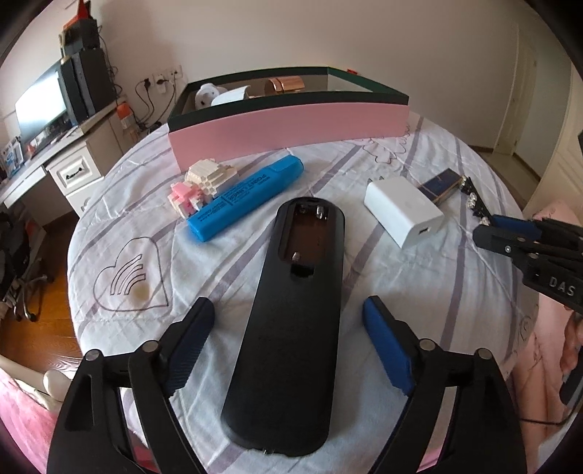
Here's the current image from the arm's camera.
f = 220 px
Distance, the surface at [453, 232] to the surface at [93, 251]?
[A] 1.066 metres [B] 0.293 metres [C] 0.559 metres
B
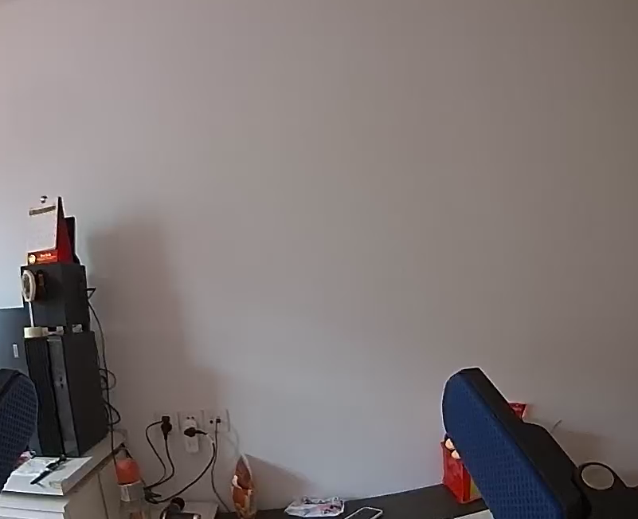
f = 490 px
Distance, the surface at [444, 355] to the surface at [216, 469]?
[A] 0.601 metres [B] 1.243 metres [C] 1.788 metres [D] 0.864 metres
D
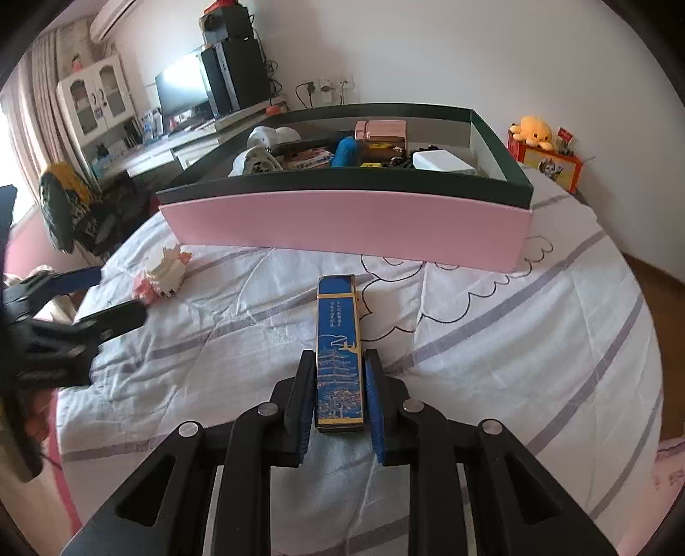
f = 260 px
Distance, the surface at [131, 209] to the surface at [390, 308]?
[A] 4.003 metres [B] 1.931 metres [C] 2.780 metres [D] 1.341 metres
B
